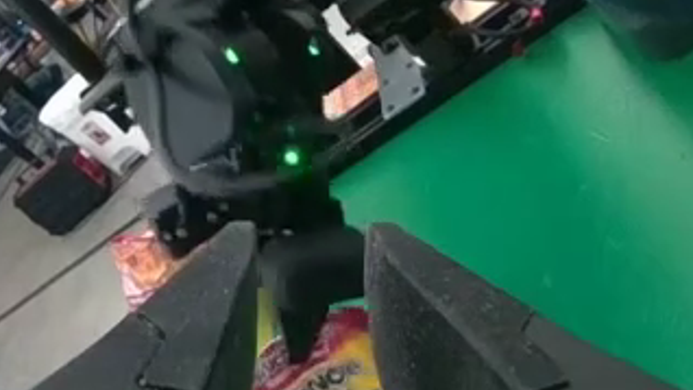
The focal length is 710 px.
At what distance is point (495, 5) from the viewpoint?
71.9cm

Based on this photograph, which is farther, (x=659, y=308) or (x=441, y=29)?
(x=441, y=29)

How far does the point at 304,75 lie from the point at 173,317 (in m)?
0.335

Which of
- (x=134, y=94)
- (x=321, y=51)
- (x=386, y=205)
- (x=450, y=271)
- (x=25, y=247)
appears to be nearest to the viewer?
(x=450, y=271)

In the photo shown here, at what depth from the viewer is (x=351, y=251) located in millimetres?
364

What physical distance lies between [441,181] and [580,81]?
0.451 ft

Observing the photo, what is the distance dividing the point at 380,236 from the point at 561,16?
0.615 metres

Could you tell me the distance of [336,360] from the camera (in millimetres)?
441

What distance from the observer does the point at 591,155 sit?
53.1 centimetres

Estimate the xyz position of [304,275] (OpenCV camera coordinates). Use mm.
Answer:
(-22, 39, 352)

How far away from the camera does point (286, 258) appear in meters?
0.353

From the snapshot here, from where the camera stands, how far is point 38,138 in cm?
438.3

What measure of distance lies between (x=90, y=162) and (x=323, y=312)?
395.5 centimetres

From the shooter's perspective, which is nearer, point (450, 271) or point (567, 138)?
point (450, 271)

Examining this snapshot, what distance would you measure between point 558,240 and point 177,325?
0.457 m

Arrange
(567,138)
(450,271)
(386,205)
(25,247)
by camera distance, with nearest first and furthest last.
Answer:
(450,271)
(567,138)
(386,205)
(25,247)

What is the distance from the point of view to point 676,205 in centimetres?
45.7

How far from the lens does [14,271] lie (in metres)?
4.478

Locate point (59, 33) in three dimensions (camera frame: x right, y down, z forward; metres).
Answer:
(-0.515, -0.288, 1.193)

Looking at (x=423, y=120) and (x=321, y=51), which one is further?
(x=423, y=120)

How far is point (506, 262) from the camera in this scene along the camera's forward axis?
51.7 cm

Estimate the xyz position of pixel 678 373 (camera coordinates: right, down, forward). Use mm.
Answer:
(165, 89, 392)

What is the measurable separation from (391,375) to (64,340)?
11.389 ft
